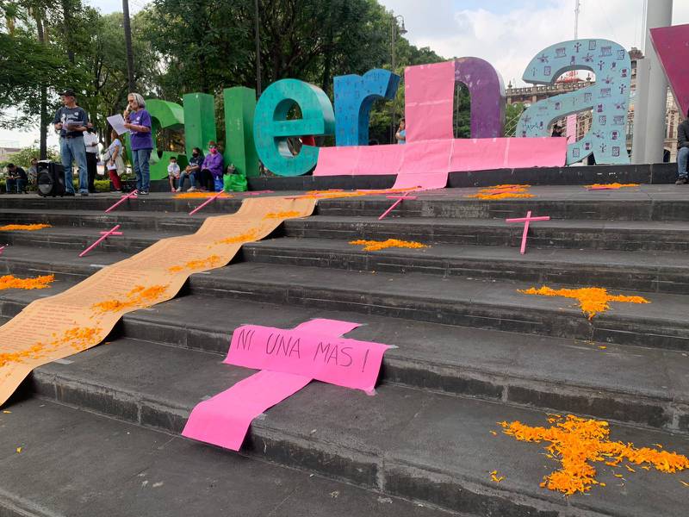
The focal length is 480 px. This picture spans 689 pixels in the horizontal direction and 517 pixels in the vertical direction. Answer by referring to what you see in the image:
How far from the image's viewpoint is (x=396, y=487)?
2025mm

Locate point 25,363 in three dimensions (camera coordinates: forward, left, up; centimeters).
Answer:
(321, 215, -70)

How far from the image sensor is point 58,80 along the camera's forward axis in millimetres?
12055

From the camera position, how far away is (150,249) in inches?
211

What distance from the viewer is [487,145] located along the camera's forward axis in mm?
8477

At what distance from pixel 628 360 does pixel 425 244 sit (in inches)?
94.8

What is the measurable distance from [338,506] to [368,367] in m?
0.89

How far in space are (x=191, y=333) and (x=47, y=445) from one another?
112 cm

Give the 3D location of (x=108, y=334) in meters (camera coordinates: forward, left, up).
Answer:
(3.60, 1.78, -0.57)

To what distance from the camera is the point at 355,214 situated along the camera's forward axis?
6.02 metres

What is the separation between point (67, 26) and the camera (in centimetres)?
1928

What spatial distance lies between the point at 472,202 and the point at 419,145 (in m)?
4.10

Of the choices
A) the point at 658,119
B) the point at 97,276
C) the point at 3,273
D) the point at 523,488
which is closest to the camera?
the point at 523,488

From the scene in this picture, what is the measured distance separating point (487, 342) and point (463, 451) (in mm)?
970

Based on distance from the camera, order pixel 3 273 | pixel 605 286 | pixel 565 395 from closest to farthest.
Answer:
1. pixel 565 395
2. pixel 605 286
3. pixel 3 273

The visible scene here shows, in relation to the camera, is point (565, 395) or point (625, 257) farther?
point (625, 257)

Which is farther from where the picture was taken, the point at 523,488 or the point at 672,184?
the point at 672,184

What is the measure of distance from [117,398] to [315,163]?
7902 mm

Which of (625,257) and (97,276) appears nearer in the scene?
(625,257)

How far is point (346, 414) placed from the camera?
2.41 meters

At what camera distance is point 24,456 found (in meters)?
2.39

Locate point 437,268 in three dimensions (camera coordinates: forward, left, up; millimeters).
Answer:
(4012, -786, -83)

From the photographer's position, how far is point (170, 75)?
62.8 ft
